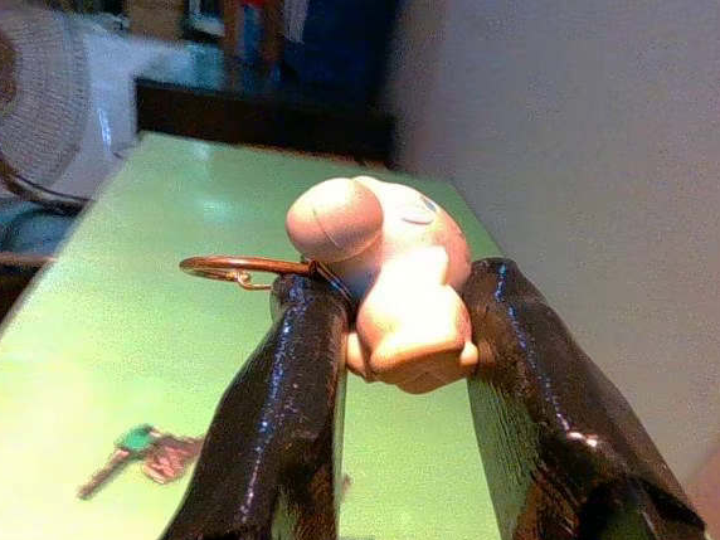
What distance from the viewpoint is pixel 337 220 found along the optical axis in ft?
0.29

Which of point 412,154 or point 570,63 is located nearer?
point 570,63

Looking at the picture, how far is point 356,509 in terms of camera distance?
0.874ft

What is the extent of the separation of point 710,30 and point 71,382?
46.2 centimetres

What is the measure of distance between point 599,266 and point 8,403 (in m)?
0.42

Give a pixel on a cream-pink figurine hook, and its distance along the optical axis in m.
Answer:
(389, 276), 0.092 m

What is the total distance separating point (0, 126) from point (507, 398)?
894mm

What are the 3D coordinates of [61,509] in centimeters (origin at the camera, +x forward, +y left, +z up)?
(23.2, 13.7, -11.0)

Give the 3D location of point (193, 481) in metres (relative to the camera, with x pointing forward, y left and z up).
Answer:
(0.058, 0.019, -0.024)

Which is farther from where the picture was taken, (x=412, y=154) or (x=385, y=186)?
(x=412, y=154)

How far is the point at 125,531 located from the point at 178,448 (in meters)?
0.05

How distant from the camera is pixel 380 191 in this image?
0.327 ft

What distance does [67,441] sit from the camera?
0.854 ft

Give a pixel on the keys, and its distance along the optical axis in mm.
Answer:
(139,453), 262 mm

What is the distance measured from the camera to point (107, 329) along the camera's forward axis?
336 millimetres

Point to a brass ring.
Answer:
(227, 268)

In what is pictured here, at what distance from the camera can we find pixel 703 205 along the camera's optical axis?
320 mm

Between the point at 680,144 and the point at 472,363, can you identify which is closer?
the point at 472,363

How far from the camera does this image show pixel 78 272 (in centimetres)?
38.0

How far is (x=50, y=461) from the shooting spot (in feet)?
0.82
